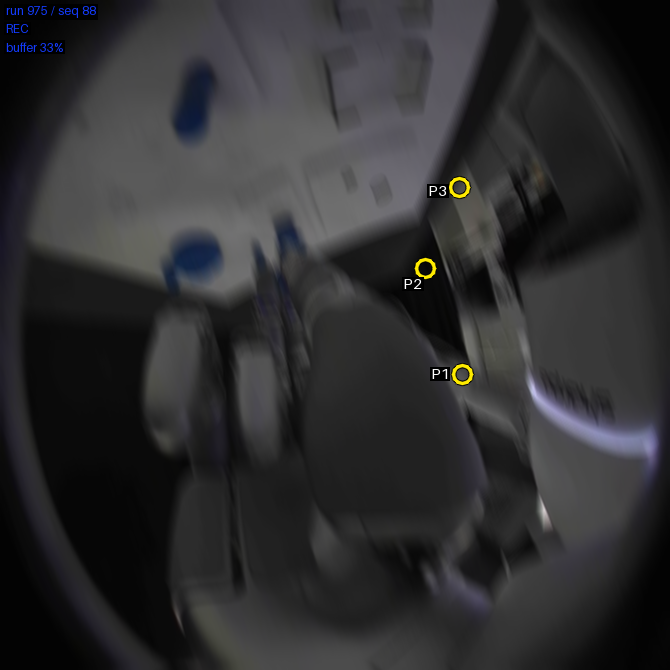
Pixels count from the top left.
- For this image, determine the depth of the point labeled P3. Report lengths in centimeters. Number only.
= 104.2
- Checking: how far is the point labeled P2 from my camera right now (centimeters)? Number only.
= 124.2
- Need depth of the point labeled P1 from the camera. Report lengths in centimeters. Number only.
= 50.8
